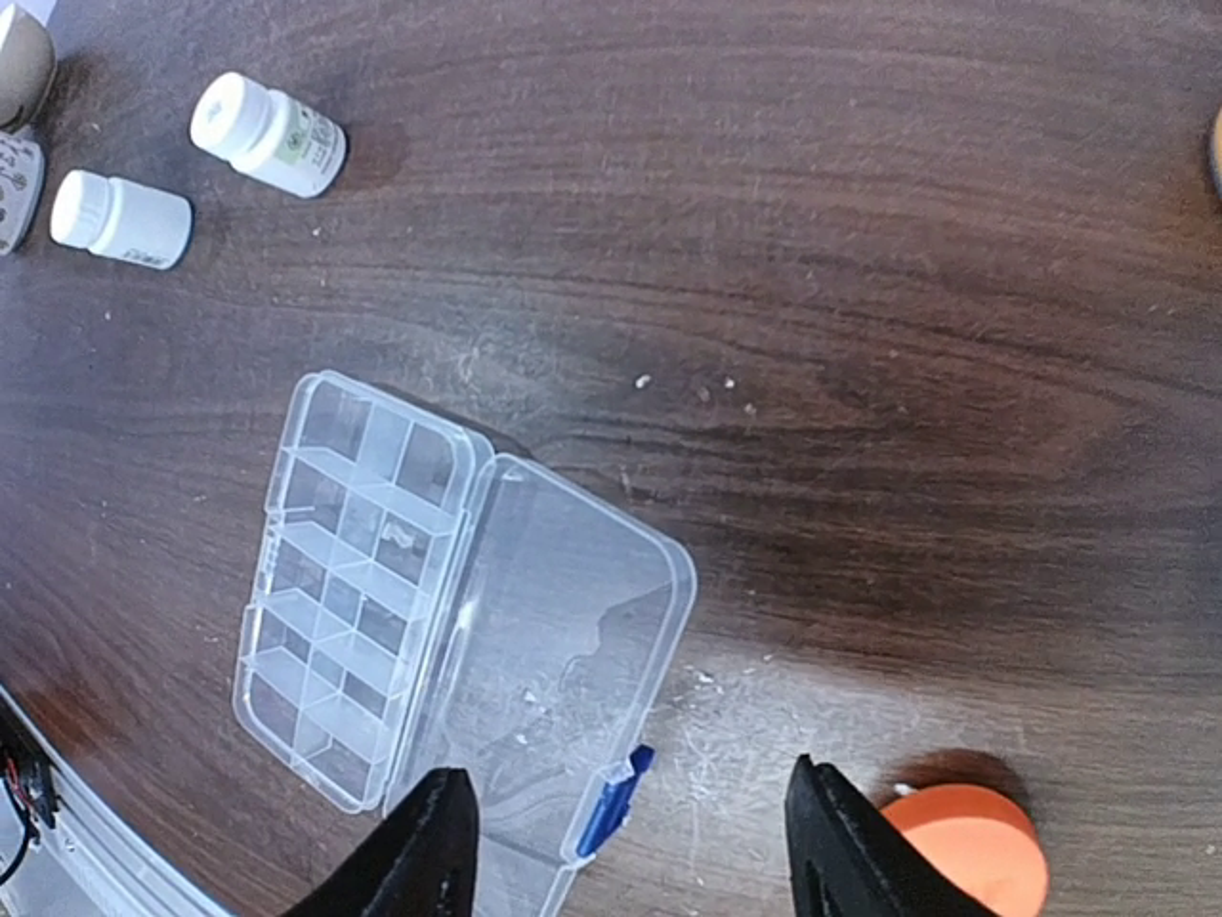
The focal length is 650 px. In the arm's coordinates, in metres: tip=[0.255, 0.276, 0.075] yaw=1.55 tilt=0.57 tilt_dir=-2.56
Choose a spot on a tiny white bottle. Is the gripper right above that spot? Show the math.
Tiny white bottle: pixel (273, 138)
Spot straight below the gripper: (718, 684)
Offset right in the image ~ -0.122 m
Offset up in the image ~ 0.156 m
Image right, in the arm's axes = (cos(yaw), sin(yaw)) = (cos(1.55), sin(1.55)) = (0.021, 1.000)
Image up, in the arm's axes = (-sin(yaw), cos(yaw)) = (-1.000, 0.021)
Move = offset right * image right + offset up * image up = -0.122 * (0.021, 1.000) + 0.156 * (-1.000, 0.021) = (-0.159, -0.119) m
Goal = tip + move = (0.255, 0.276) + (-0.159, -0.119) = (0.096, 0.157) m
Distance to move = sqrt((-0.159)**2 + (-0.119)**2) = 0.199 m
Lined up (within 0.02 m)? 0.199 >= 0.02, so no
